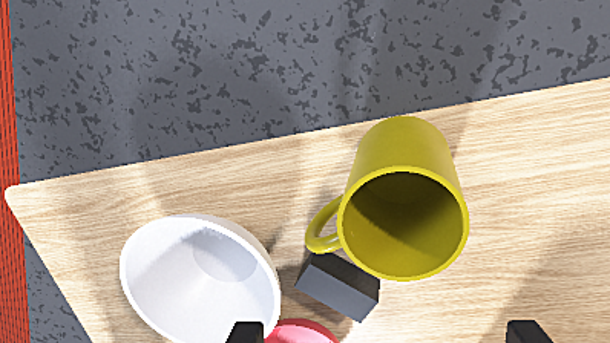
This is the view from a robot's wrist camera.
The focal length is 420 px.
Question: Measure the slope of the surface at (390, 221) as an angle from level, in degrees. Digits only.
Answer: 90

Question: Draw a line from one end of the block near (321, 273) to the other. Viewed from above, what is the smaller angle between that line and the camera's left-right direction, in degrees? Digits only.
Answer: 28

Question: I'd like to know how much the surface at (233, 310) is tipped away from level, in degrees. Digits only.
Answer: 56

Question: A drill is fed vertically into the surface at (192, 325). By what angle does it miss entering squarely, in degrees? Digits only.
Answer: 65

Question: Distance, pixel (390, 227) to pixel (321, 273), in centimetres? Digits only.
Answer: 7.6

